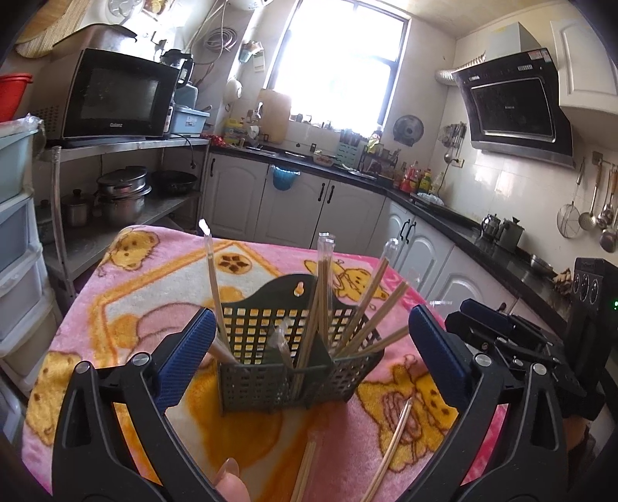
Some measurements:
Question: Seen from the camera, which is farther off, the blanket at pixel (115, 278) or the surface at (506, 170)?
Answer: The more distant is the surface at (506, 170).

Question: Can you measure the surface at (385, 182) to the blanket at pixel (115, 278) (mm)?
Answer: Around 1820 mm.

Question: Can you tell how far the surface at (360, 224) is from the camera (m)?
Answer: About 1.631 m from the camera.

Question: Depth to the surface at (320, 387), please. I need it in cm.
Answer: 23.8 cm, roughly.

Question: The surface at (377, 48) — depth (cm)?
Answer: Depth: 164.8 cm.

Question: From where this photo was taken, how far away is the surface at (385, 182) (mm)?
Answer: 1771 mm, roughly.

